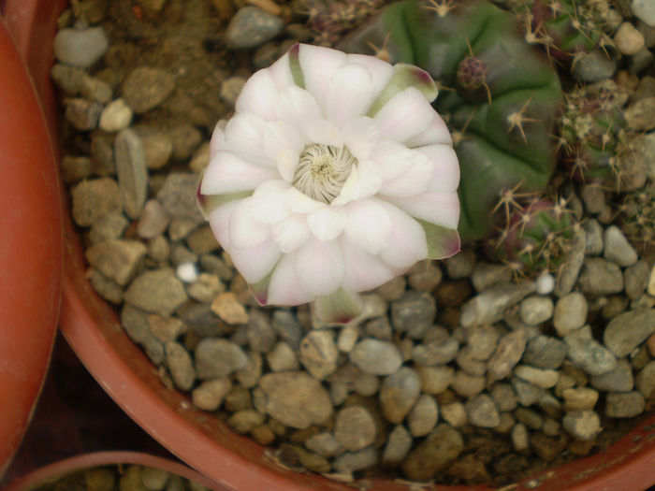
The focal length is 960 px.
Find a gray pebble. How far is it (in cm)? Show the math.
Position in the image: (252, 28)
Edge pixels: (225, 36), (282, 20)
Apparent size = sqrt((282 - 225)**2 + (36 - 20)**2) = 59 px
Real size ~ 1.2 cm
Distance = focal length * real size / apparent size = 960 * 1.2 / 59 = 19.5 cm
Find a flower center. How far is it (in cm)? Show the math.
Position in the image: (323, 171)
Edge pixels: (300, 191), (347, 149)
Apparent size = sqrt((347 - 300)**2 + (191 - 149)**2) = 63 px
Real size ~ 1.0 cm
Distance = focal length * real size / apparent size = 960 * 1.0 / 63 = 15.2 cm
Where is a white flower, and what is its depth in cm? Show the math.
Position in the image: (331, 178)
Edge pixels: (256, 297), (404, 65)
Apparent size = sqrt((404 - 256)**2 + (297 - 65)**2) = 275 px
Real size ~ 4.5 cm
Distance = focal length * real size / apparent size = 960 * 4.5 / 275 = 15.7 cm
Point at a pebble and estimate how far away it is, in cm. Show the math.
Position in the image: (131, 172)
Edge pixels: (127, 129), (136, 219)
Apparent size = sqrt((136 - 127)**2 + (219 - 129)**2) = 90 px
Real size ~ 1.9 cm
Distance = focal length * real size / apparent size = 960 * 1.9 / 90 = 20.3 cm
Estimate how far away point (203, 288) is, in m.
0.206
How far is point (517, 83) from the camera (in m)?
0.177
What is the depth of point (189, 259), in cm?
20.7
